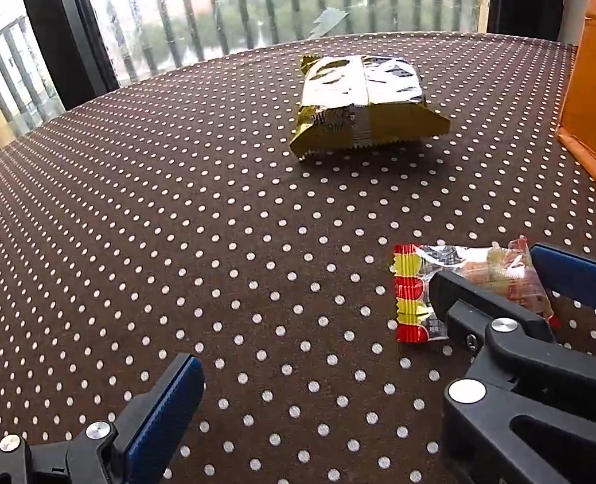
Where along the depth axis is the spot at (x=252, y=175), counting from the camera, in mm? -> Somewhere near 198 millimetres.
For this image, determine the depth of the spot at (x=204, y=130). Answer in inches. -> Depth: 9.6 inches.
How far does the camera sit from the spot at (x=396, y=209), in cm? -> Roughly 16.6 centimetres.
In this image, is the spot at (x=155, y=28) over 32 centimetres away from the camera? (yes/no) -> yes
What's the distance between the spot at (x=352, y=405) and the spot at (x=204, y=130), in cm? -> About 21.0 centimetres, straight-line.
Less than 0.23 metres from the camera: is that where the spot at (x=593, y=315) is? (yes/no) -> yes
